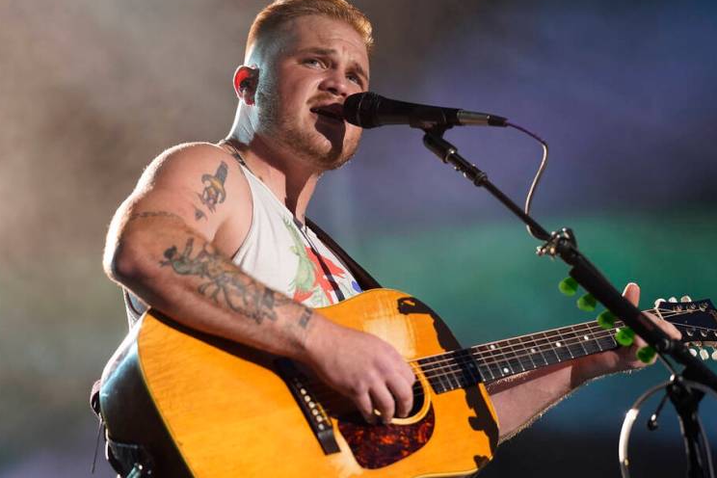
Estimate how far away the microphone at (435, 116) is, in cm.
348.7
